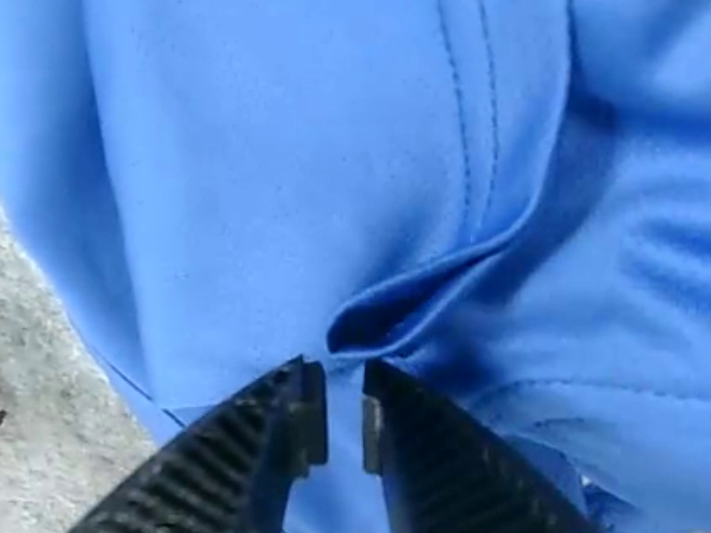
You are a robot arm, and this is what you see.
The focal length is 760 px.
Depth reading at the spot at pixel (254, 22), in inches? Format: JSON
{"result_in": 5}
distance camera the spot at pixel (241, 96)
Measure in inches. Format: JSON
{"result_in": 5}
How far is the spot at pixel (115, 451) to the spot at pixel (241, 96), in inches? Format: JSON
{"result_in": 5}
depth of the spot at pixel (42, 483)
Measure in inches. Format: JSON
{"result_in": 10}
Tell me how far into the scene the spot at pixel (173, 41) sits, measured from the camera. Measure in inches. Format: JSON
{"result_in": 5}
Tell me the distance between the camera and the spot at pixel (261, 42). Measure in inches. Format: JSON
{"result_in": 5}
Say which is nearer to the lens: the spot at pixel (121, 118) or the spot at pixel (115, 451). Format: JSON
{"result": "spot at pixel (121, 118)"}
